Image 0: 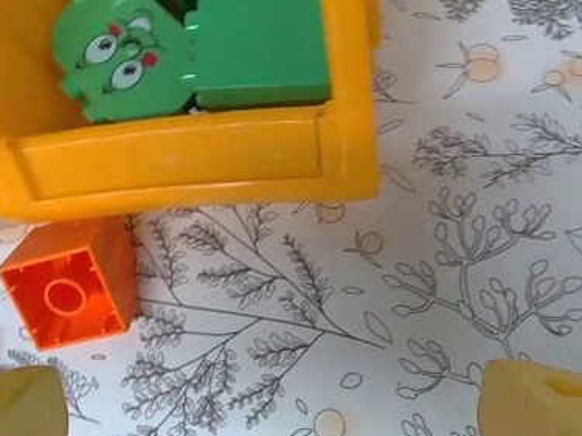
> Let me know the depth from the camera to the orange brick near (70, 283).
7.3 inches.
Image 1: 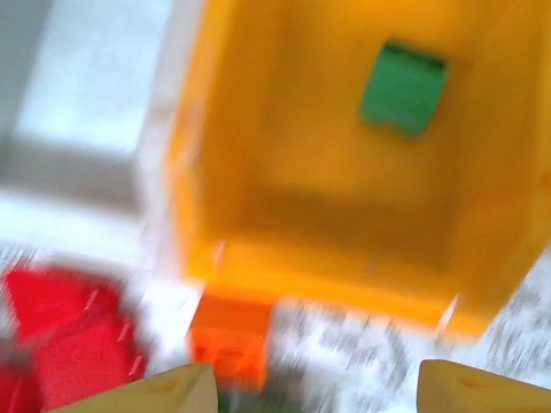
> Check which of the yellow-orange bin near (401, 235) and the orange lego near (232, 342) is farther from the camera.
The yellow-orange bin.
